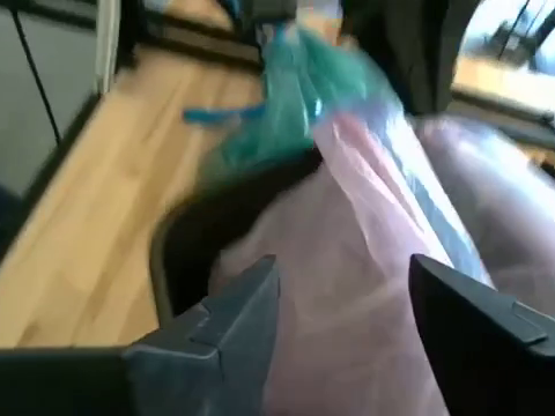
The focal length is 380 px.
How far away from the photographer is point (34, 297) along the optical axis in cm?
40.5

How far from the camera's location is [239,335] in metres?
0.07

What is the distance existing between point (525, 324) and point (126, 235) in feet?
1.45

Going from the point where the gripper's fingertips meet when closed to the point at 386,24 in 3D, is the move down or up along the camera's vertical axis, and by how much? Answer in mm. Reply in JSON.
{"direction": "up", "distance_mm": 110}

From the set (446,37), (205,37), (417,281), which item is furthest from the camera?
(205,37)

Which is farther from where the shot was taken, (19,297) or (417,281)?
(19,297)

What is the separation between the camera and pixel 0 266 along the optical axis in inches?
16.43

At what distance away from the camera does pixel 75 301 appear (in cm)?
40.7

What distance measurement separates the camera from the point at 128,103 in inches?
21.12

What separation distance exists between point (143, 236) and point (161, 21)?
0.36m

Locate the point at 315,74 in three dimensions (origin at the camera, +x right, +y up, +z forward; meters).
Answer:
(0.042, 0.147, 0.408)

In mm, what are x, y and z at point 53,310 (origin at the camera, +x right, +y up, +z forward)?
(-226, -104, 401)

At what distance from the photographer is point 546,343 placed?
0.05 m

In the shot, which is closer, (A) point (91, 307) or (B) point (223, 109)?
(A) point (91, 307)

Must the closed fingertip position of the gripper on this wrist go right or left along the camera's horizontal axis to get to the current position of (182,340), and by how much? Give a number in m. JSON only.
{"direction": "left", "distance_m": 0.036}

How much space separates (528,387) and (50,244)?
1.561 ft

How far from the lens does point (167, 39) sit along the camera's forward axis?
584 millimetres

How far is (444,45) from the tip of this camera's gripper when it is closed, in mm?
145

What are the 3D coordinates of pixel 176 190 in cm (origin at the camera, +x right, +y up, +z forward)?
(-12.4, 2.2, 48.0)

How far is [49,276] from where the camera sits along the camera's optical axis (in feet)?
1.36

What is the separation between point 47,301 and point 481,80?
73.4 cm

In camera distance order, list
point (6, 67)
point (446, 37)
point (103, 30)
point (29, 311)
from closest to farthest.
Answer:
point (446, 37), point (29, 311), point (103, 30), point (6, 67)

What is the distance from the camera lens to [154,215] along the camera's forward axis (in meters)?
0.46

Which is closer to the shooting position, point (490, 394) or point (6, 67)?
point (490, 394)

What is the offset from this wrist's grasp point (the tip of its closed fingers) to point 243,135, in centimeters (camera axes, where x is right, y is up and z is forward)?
(-6.6, 11.7, 40.5)

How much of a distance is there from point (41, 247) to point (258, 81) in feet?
1.20

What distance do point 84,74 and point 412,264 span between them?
0.65m
